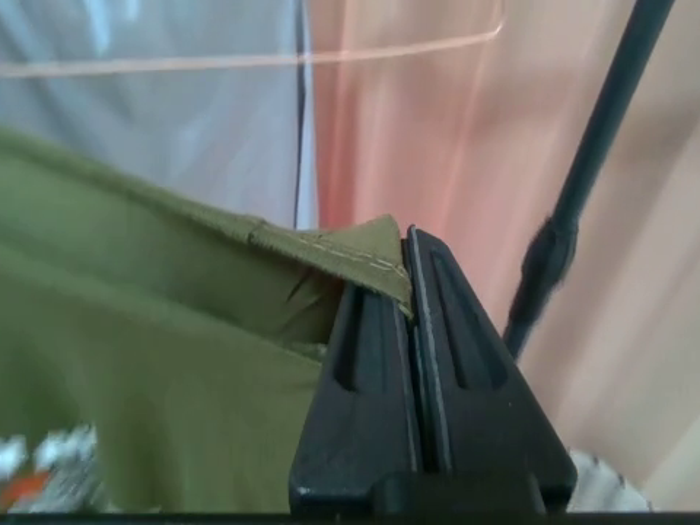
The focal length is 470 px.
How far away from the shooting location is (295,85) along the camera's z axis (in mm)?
665

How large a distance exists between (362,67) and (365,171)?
0.503ft

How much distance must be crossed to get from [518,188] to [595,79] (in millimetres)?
170

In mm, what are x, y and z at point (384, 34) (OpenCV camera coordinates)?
(46, -298, 610)

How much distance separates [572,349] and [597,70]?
0.452 meters

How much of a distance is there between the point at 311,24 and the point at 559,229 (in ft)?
1.522

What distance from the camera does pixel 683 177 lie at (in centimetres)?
58.7

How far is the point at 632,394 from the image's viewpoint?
2.597ft

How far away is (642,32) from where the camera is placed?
25.5 cm

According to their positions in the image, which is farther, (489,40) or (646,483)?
(646,483)

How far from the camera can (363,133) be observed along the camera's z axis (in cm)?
69.8

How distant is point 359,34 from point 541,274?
1.417 ft

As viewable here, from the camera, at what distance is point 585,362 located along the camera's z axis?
79.0 cm

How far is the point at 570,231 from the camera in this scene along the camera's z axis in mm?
326

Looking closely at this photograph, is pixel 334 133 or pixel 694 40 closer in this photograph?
pixel 694 40

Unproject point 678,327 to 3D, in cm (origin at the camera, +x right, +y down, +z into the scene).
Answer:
(50.7, 10.0, 70.0)

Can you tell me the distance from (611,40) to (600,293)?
367mm

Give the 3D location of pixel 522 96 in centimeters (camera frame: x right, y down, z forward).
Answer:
(22.4, -21.3, 59.7)

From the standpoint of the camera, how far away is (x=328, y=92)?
672 millimetres

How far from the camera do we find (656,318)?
27.69 inches

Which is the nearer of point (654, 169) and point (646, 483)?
point (654, 169)
